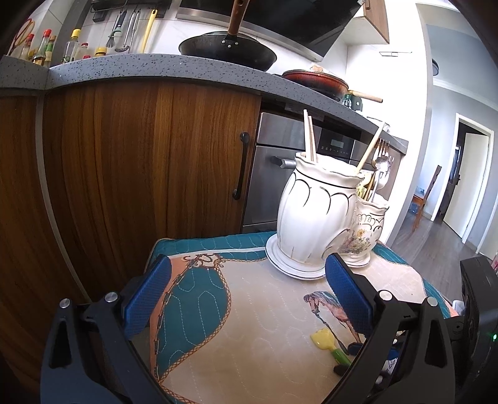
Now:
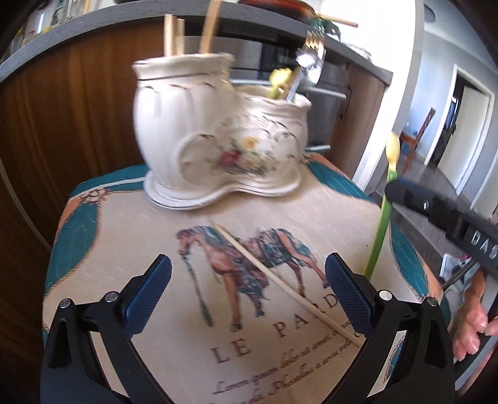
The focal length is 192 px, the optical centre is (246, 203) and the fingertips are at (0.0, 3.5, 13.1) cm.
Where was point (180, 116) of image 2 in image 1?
[341, 216]
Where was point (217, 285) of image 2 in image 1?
[344, 329]
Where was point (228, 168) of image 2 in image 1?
[342, 249]
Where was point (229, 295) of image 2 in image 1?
[353, 335]
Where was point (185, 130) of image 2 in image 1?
[340, 225]
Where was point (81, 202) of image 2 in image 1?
[191, 265]
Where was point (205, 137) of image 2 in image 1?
[347, 231]
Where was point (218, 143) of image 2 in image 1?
[348, 234]
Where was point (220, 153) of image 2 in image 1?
[345, 240]
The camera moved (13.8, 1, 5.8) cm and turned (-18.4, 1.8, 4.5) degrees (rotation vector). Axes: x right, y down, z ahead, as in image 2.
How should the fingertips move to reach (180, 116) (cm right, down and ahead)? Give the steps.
Same point in image 1: (341, 216)
Lens distortion: too large to triangulate
Depth ~ 12.1 cm
Right of the camera ~ -4.7 cm
Down from the camera ~ -6.3 cm
Offset = (right, down, depth) - fingertips = (-4.7, -6.3, 12.1) - (0.0, 3.5, 13.1) = (-4.7, -9.8, -1.0) cm
Between the fingers? no
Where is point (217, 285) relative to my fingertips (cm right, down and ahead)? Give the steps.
Same point in image 1: (344, 329)
Lens distortion: too large to triangulate
Depth ~ 14.4 cm
Right of the camera ~ -2.3 cm
Down from the camera ~ 6.6 cm
Offset = (right, down, depth) - fingertips = (-2.3, 6.6, 14.4) - (0.0, 3.5, 13.1) = (-2.3, 3.1, 1.3) cm
Between the fingers? no
